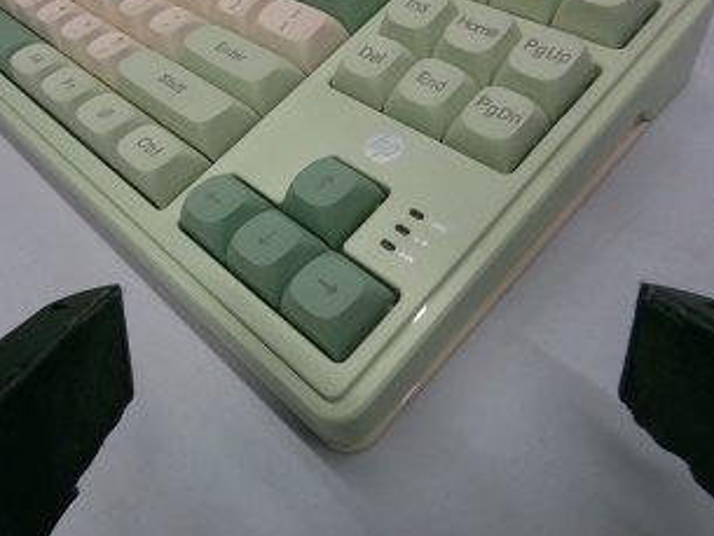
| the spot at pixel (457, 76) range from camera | 12.5cm |
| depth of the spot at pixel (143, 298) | 14.0cm |
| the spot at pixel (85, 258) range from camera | 15.1cm |
